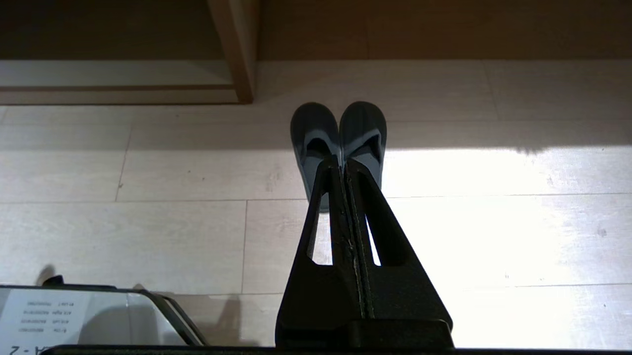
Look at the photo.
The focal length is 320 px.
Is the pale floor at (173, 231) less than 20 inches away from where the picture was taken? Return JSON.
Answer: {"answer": false}
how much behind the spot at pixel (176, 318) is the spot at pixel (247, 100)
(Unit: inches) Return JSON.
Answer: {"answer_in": 15.2}
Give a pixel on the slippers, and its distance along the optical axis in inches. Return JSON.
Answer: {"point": [360, 124], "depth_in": 29.4}
